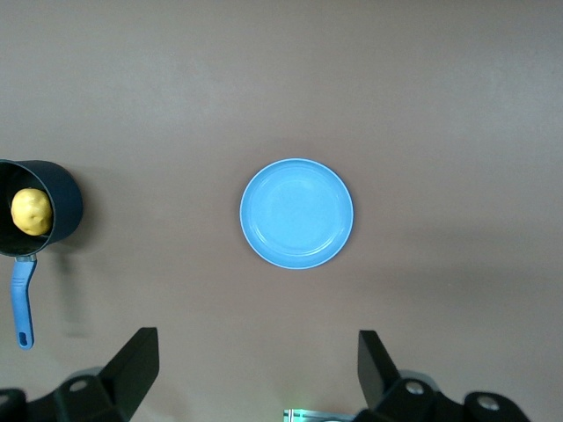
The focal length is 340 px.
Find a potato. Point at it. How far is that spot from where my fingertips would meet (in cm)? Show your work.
Where the fingertips would meet: at (261, 336), depth ≈ 16.4 cm
Potato: at (32, 212), depth ≈ 60.5 cm
Ahead = object depth - fingertip depth = 60.5 - 16.4 = 44.1 cm
Right of the fingertips ≈ -44.1 cm
Down from the fingertips ≈ -6.0 cm
Distance = √(ahead² + right² + down²) = √(44.1² + (-44.1)² + (-6.0)²) = 62.7 cm
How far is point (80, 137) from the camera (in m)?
0.630
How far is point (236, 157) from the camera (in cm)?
61.2
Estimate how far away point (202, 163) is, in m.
0.619
